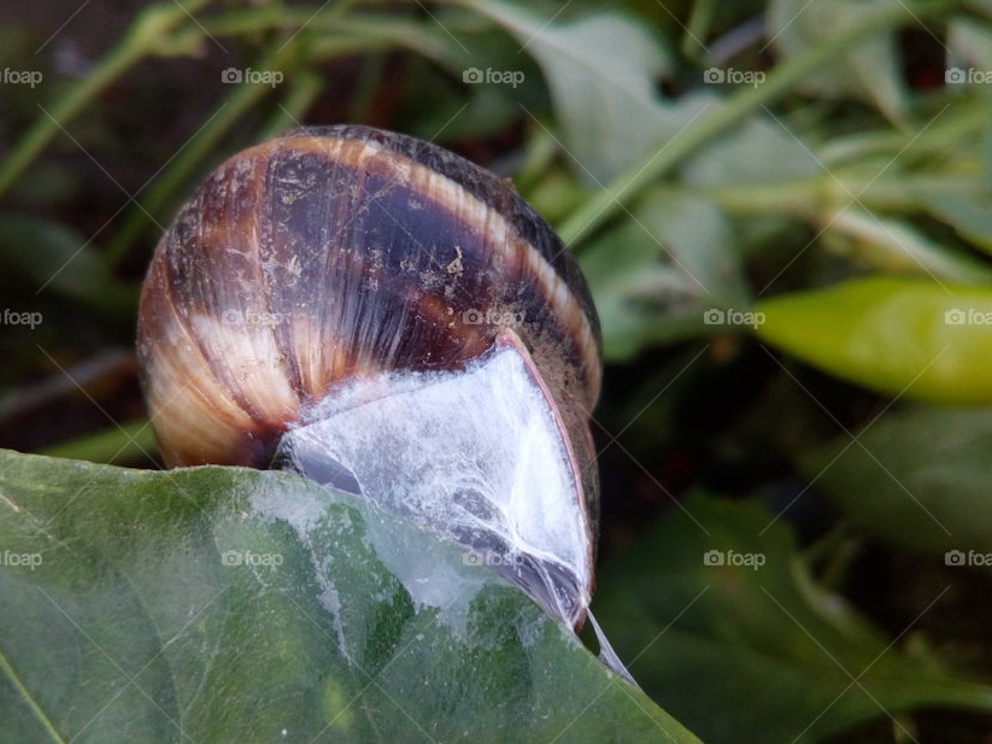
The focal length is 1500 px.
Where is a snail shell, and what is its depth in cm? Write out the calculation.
Location: (354, 297)
Opposite edges: (141, 297), (590, 297)
Span in pixels = 590 − 141 = 449 px
Physical span ≈ 3.3 cm
Depth = focal length × physical span / span in pixels = 1500 × 3.3 / 449 = 11.0 cm
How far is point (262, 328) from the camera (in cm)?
10.9
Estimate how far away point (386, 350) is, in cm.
10.9
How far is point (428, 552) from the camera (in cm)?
10.3
